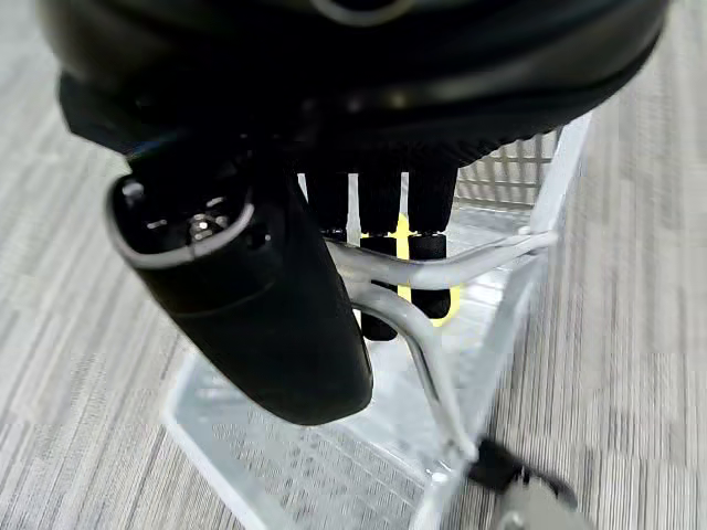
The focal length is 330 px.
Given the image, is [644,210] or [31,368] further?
[31,368]

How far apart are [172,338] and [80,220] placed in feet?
1.93

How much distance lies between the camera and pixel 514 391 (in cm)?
56.1

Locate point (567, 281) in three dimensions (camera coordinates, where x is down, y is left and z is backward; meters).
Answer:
(0.010, -0.386, -0.598)

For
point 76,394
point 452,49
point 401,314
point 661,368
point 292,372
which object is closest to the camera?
point 452,49

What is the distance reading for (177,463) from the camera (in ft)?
2.23

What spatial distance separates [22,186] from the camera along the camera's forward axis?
1.20 metres

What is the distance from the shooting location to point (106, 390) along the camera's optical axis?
2.583ft

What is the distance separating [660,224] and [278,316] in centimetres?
77.6

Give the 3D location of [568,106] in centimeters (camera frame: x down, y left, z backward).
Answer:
(-2.7, -3.5, -5.3)

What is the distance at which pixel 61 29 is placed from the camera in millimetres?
42

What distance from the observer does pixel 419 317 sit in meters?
0.11

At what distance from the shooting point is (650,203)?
606 mm

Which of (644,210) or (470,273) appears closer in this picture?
(470,273)

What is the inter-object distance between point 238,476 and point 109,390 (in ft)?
2.18

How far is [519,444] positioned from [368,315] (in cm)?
56.1

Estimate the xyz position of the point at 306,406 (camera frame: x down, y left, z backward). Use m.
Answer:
(0.031, 0.011, -0.079)

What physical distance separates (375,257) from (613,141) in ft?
2.64

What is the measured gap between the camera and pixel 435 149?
62mm

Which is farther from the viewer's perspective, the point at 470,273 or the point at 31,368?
the point at 31,368

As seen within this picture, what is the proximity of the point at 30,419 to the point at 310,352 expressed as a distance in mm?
1137

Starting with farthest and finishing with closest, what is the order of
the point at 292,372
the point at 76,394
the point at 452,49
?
the point at 76,394
the point at 292,372
the point at 452,49

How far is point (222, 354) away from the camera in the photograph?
0.216 feet
